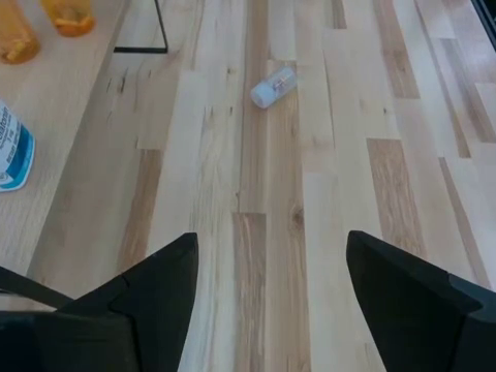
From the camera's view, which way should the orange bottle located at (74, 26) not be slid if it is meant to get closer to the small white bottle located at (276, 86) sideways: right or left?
left
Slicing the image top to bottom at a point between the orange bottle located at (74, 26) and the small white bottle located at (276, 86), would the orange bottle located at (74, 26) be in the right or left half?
left
